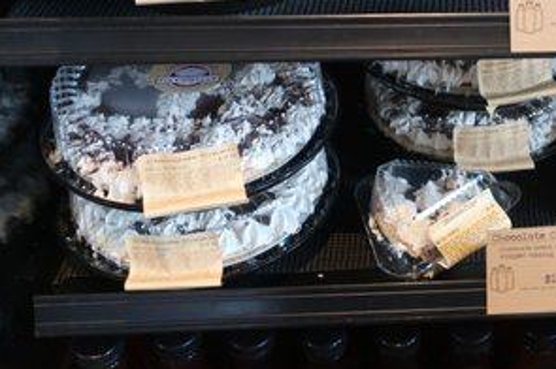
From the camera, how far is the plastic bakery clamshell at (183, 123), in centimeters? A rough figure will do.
124
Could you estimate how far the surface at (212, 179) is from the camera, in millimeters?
1212
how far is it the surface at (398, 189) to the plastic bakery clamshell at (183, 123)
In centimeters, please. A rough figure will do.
21
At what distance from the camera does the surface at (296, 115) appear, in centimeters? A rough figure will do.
127
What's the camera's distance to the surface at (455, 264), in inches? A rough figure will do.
51
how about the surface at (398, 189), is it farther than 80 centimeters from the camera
yes
